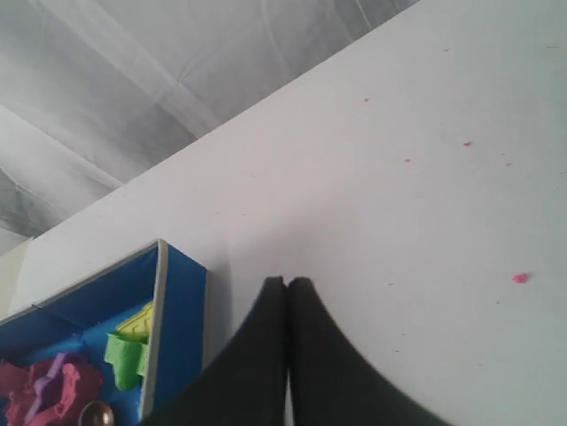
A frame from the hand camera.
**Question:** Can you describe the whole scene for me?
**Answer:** The camera looks down at a mostly bare white surface dotted with a few small pink or red bits. A blue-sided open box at the lower left holds green, yellow and dark pink items, and greyish sheer material hangs behind the surface at the upper left. Dark gripper fingers stick up from the bottom edge.

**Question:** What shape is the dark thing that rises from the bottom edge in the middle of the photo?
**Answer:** It is roughly triangular, narrowing to a blunt top with a line down its middle.

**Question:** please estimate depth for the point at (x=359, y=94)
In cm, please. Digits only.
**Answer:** 58.9

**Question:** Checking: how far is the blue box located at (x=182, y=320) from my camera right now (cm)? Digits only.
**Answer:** 46.0

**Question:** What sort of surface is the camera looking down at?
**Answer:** A plain white tabletop

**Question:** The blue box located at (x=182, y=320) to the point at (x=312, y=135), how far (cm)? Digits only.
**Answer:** 28.9

